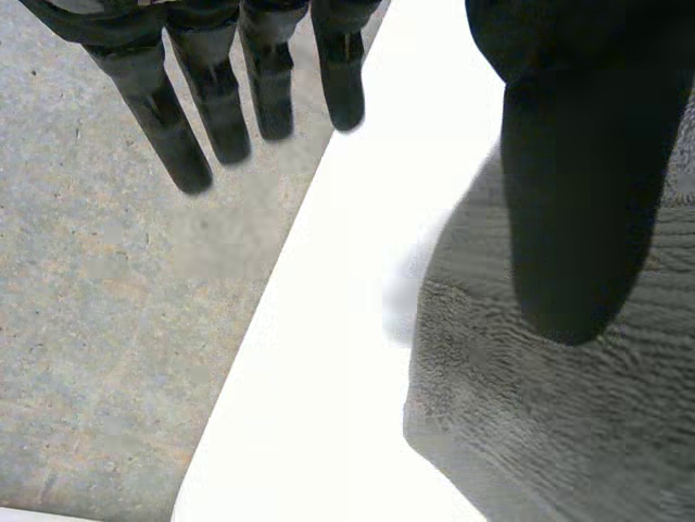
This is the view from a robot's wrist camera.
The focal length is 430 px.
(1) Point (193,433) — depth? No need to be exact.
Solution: 531 millimetres
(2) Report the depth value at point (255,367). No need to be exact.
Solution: 481 millimetres
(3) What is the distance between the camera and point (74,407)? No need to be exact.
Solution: 481 millimetres
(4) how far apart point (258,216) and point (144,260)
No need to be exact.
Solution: 145 millimetres
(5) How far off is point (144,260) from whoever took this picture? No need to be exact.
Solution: 500 millimetres
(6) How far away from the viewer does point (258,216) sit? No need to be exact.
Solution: 548 millimetres
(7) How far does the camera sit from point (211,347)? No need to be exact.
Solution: 534 millimetres
